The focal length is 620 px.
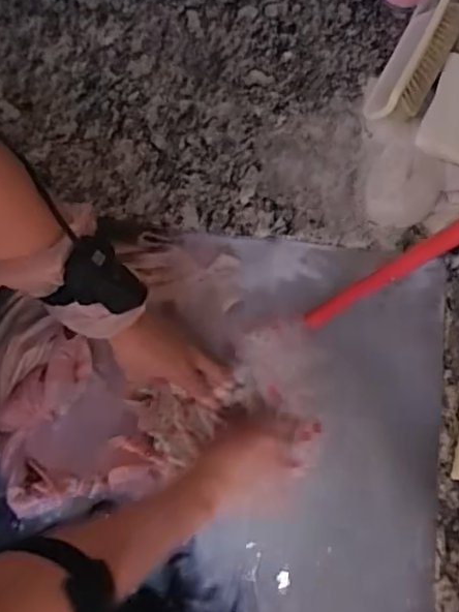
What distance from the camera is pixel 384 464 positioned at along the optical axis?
0.690 m

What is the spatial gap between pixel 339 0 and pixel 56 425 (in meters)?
0.558

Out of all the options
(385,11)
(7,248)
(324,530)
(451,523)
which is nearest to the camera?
(7,248)

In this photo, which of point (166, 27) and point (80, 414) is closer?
point (166, 27)

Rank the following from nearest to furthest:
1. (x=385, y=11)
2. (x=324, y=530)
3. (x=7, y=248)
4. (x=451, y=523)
(x=7, y=248) → (x=451, y=523) → (x=385, y=11) → (x=324, y=530)

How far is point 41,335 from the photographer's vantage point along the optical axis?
2.408 ft

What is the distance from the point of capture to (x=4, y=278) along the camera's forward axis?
515 millimetres

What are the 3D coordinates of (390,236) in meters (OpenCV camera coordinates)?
(0.162, -0.072, 0.599)

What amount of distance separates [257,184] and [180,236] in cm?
14.8

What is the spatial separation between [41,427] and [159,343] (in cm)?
16.2

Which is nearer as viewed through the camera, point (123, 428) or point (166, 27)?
point (166, 27)

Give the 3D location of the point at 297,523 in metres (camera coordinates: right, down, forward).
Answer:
(0.077, 0.229, 0.698)

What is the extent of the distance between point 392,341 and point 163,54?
0.411 m

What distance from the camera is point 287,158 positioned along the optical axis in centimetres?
62.1

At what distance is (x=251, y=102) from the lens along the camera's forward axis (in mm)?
631

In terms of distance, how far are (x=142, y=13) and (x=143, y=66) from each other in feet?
0.206

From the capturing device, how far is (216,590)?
68.2 cm

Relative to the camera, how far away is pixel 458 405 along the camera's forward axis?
0.565 meters

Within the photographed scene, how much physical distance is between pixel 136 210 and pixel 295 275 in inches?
7.75

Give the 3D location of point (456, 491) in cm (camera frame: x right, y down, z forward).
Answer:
(20.4, 16.2, 55.1)

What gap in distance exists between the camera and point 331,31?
62.9 centimetres

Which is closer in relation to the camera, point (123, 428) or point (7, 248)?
point (7, 248)

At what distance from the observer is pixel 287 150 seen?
62.0 centimetres
